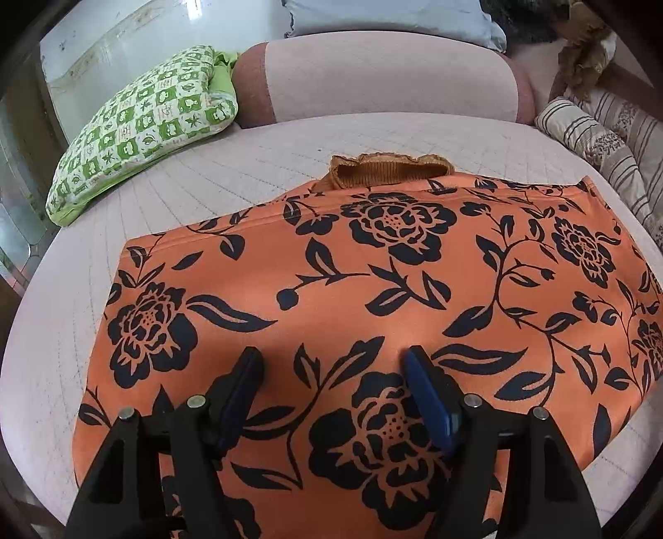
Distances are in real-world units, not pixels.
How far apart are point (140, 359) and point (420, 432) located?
15.0cm

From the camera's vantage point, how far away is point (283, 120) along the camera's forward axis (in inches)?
18.44

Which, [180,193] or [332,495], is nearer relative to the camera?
[332,495]

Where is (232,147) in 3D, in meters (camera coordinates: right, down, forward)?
(-0.168, -0.237, 0.371)

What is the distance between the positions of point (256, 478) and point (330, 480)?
31 millimetres

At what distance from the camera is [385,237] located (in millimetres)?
154

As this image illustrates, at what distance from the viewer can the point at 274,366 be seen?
0.11m

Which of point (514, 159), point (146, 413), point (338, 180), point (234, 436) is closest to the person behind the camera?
point (234, 436)

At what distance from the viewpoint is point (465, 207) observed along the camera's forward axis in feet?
0.55

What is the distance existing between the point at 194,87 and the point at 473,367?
55.7 cm

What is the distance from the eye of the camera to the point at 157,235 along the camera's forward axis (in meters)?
0.18

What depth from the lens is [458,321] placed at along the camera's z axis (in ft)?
0.38

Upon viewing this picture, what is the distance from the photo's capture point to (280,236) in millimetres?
162

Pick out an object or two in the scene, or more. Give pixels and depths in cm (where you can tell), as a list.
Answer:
- pale pink quilted bed (206, 174): 30.8 cm
- orange garment (373, 299): 12.8 cm
- pink bolster (373, 83): 42.7 cm
- grey-blue pillow (394, 16)

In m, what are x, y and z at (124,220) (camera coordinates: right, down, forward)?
(-0.299, -0.094, 0.273)

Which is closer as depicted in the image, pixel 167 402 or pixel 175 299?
pixel 167 402

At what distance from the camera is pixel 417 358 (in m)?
0.10

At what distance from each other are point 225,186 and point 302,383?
0.843 ft
